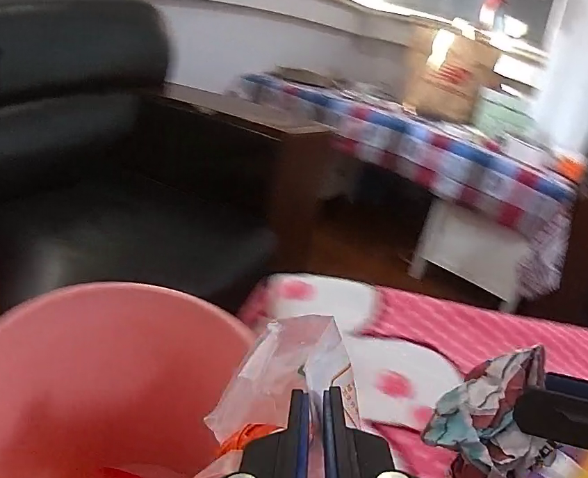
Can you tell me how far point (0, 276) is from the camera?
577 mm

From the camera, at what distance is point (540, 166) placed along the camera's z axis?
52.05 inches

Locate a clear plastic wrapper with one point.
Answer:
(282,378)

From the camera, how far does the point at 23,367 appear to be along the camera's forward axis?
0.916 ft

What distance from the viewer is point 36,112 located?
82.0 cm

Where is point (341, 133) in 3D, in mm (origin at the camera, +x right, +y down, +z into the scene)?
(166, -380, 1500)

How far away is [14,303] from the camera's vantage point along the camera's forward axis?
1.763ft

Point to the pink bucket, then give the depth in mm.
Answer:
(77, 406), 337 mm

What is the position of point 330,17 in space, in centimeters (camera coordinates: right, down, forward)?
(16.2, -109.1, 189.5)

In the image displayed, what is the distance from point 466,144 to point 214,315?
1.171 m

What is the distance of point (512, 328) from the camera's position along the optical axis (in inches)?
16.71

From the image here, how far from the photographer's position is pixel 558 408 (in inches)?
5.03

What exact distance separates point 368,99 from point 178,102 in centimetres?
88.3

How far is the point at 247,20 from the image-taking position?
5.106 feet

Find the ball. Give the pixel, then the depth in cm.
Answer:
(487, 414), 15.5 cm

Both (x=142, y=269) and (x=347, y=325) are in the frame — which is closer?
(x=347, y=325)

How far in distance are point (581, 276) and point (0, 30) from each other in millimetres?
1661

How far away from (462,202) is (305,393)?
132.3 centimetres

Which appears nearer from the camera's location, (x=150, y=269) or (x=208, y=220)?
(x=150, y=269)

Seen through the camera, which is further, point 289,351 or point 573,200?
point 573,200
